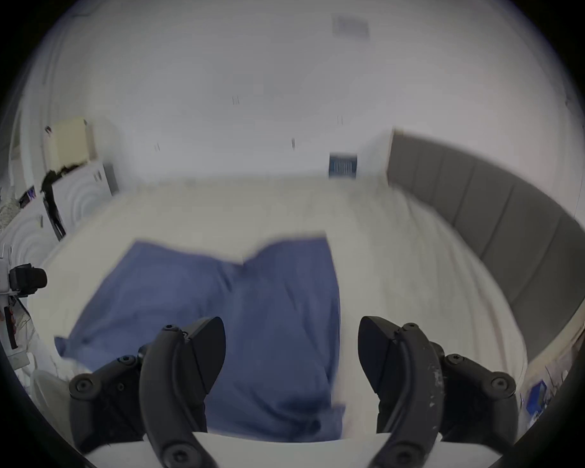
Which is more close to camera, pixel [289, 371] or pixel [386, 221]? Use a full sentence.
In the depth comparison of pixel [289, 371] and pixel [386, 221], the closer one is pixel [289, 371].

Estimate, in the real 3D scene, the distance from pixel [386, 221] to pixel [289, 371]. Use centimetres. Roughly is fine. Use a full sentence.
Going straight from pixel [386, 221] to pixel [289, 371] covers 52cm.

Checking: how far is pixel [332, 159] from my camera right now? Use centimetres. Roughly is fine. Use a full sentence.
As far as I can tell, pixel [332, 159] is 105cm from the camera.

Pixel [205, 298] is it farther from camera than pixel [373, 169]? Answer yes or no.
No

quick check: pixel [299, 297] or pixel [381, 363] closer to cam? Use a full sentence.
Depth-wise, of pixel [299, 297] and pixel [381, 363], the nearer is pixel [381, 363].

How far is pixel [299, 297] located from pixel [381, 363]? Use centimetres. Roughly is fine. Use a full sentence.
A string stretched from pixel [299, 297] to pixel [381, 363] would measure 27cm.

